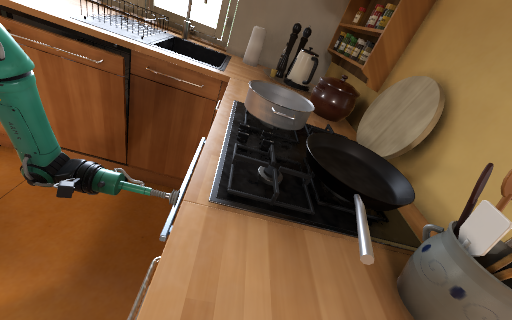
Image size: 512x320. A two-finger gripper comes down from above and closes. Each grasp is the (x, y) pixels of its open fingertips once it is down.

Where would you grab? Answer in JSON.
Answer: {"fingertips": [[260, 190], [283, 199]]}

